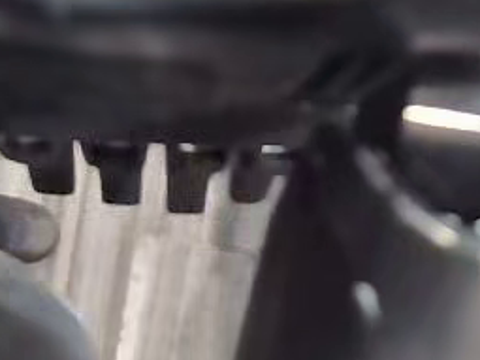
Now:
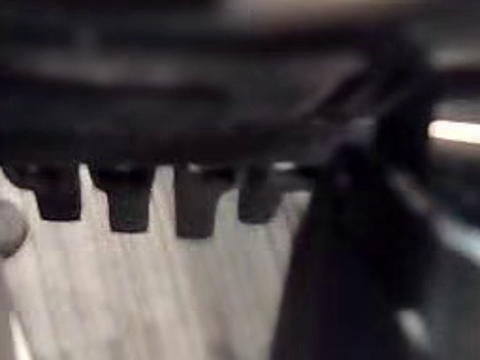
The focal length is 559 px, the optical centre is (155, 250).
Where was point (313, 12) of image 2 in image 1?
moved
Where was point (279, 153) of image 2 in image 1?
on the gripper
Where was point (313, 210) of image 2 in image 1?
on the gripper
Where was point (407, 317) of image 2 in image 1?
moved
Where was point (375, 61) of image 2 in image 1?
on the gripper
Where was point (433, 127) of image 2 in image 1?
moved
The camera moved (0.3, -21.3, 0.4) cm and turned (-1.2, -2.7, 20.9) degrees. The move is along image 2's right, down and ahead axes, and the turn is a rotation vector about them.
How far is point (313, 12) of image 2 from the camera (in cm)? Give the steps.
Same point in image 1: it moved, so can't triangulate
Depth by eye ~ 4.9 cm
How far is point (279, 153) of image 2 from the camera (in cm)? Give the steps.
Same point in image 1: it moves with the camera, so can't triangulate
Depth by eye ~ 7.3 cm
